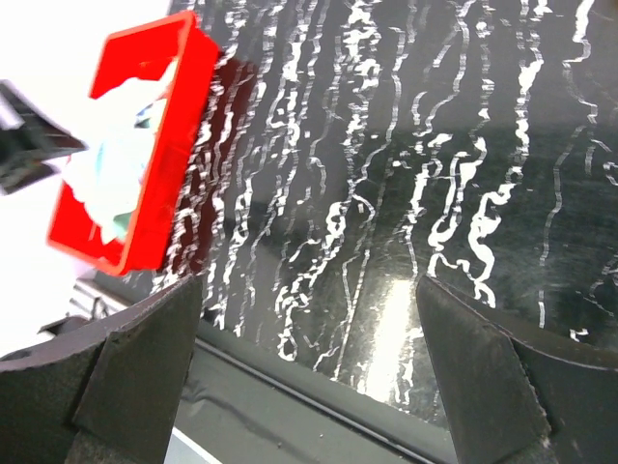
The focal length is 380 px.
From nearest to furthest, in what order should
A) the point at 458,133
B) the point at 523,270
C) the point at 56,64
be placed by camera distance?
the point at 523,270 → the point at 458,133 → the point at 56,64

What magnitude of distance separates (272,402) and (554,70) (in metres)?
0.473

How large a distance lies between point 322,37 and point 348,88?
0.106 m

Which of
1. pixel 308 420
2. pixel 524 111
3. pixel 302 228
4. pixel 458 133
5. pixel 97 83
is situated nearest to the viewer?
pixel 524 111

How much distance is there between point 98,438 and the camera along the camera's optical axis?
7.9cm

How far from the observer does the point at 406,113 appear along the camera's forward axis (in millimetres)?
440

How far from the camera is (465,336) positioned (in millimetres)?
104

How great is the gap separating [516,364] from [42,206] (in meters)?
0.862

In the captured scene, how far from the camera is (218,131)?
0.623 meters

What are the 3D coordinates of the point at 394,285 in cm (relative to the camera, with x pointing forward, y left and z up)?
(40.8, -8.8, -5.3)

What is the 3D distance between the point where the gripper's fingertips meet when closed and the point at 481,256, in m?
0.272

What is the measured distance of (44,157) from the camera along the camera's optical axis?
462mm

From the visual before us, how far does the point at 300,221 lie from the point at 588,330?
0.321 metres

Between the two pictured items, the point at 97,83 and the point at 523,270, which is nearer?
the point at 523,270

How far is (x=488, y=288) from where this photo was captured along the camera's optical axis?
14.06 inches

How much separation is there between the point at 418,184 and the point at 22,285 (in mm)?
757

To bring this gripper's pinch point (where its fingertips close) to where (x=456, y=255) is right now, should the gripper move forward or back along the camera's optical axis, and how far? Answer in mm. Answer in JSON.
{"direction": "forward", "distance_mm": 229}

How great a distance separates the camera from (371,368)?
1.331 feet

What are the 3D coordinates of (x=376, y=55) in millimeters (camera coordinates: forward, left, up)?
(479, -80, 230)

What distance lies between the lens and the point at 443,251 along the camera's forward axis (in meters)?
0.387

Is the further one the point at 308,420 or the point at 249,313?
the point at 249,313

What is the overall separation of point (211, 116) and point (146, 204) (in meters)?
0.186

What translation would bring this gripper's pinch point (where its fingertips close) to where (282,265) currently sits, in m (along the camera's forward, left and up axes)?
(0.348, 0.038, -0.019)

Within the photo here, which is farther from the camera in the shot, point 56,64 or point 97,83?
point 97,83

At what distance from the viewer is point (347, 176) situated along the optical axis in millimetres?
468

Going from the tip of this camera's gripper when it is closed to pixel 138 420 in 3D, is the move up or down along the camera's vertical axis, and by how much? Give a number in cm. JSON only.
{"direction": "down", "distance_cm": 2.8}

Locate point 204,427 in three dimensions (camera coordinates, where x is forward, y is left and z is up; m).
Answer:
(0.514, 0.149, -0.262)
